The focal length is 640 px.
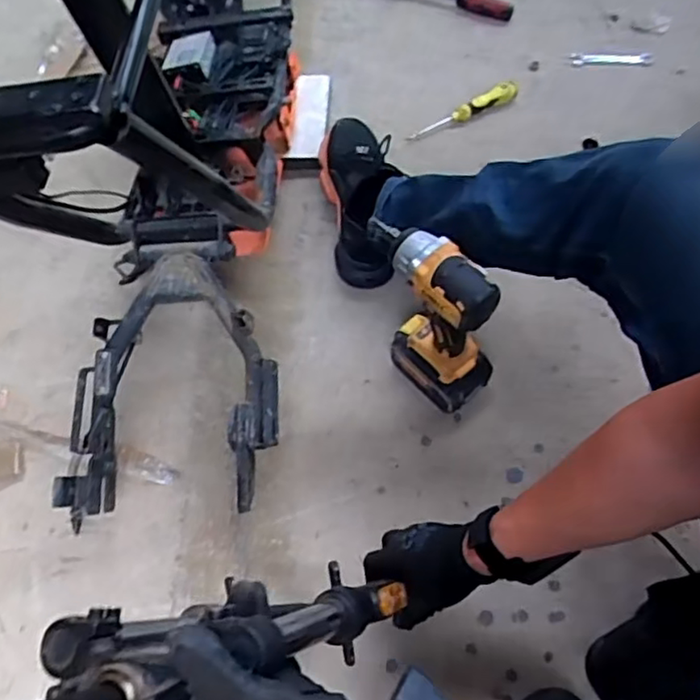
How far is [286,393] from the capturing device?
2.878ft

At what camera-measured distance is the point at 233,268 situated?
0.964 meters

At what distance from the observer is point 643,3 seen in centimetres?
115.5

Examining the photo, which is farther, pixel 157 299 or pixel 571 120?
pixel 571 120

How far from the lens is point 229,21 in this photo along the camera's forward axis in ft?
3.548

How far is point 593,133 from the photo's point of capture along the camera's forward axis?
1053 mm

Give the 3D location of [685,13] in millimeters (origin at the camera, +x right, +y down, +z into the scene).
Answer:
(600, -601, 1136)

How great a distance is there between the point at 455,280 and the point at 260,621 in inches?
14.71

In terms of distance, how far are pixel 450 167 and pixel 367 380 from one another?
42.2 centimetres

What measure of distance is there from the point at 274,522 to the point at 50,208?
1.499ft

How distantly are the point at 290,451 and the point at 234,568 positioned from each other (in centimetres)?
16.3

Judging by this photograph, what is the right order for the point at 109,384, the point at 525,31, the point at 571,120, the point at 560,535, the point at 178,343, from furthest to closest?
the point at 525,31, the point at 571,120, the point at 178,343, the point at 109,384, the point at 560,535

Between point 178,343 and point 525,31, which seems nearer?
point 178,343

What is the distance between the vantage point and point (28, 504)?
0.836m

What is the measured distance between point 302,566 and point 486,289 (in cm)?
40.2

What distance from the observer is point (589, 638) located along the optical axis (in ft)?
2.372

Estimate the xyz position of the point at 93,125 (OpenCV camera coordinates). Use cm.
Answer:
(-17.8, -15.6, 44.4)

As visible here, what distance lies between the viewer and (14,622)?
767 millimetres

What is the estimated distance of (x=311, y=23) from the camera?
1217 millimetres

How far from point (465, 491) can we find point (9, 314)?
27.97 inches

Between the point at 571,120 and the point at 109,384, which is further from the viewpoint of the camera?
the point at 571,120

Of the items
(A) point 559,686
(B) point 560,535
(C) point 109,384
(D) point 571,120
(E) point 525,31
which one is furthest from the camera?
(E) point 525,31

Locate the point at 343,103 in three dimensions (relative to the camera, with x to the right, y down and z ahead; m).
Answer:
(-0.010, -0.419, 1.083)
